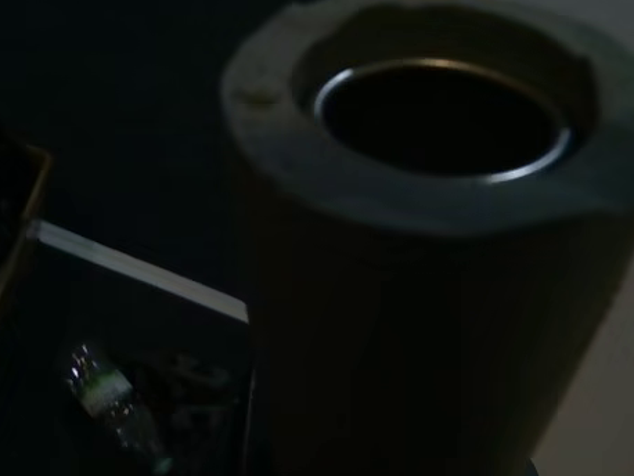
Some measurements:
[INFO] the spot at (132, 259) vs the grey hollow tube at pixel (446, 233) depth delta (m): 0.82
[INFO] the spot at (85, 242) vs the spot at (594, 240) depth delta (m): 0.80
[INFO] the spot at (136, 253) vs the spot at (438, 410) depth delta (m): 0.82
